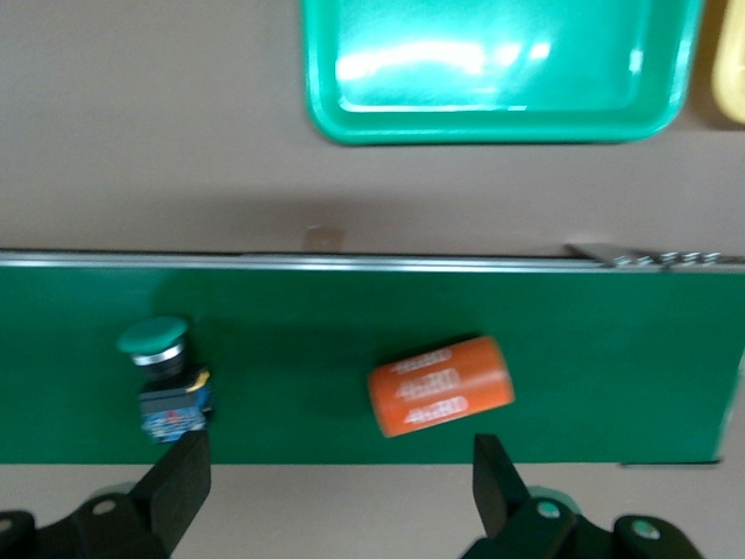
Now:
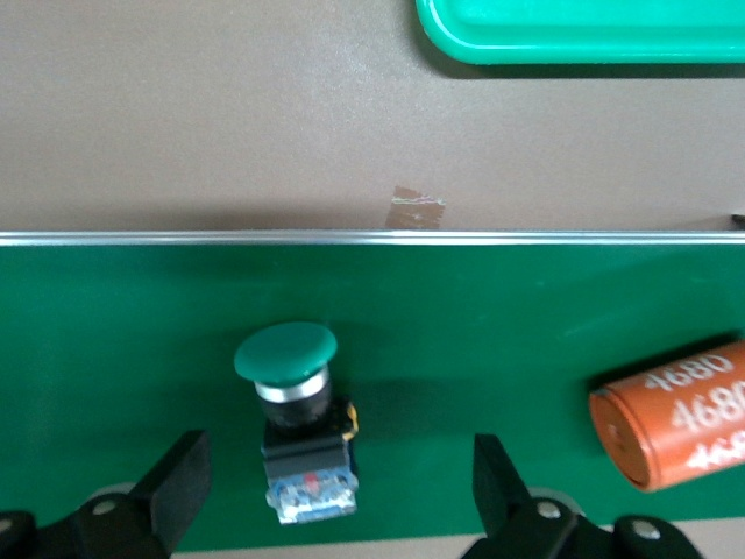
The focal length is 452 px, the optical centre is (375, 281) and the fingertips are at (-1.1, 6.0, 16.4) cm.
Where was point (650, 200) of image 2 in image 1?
[500, 232]
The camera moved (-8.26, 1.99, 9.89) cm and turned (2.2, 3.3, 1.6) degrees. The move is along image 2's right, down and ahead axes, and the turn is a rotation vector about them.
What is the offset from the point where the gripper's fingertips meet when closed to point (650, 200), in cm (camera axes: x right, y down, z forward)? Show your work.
Match in image 1: (500, 232)
Lens distortion: small
With the camera's turn undone = (500, 232) rotated by (-2.2, -3.3, -1.6) degrees = (471, 247)
Disparity in x = 471 - 650 = -179 px
Pixels from centre = 471 - 375 = 96 px
Depth = (focal length · move right - pixels from centre · move ahead) / disparity = (452 · (-8.26) - 96 · 9.89) / (-179) = (-3733.52 - 949.44) / (-179) = -4682.96 / (-179) = 26.2 cm
Right of the camera = (x - centre x) · depth / focal length = (650 - 375) · 26.2 / 452 = 15.9 cm
Down from the camera = (y - centre y) · depth / focal length = (200 - 281) · 26.2 / 452 = -4.7 cm
From the fingertips = (right, down, depth) - fingertips = (15.9, -4.7, 26.2) - (-1.1, 6.0, 16.4) = (17.0, -10.7, 9.8) cm
Would the fingertips close on that exact spot? no
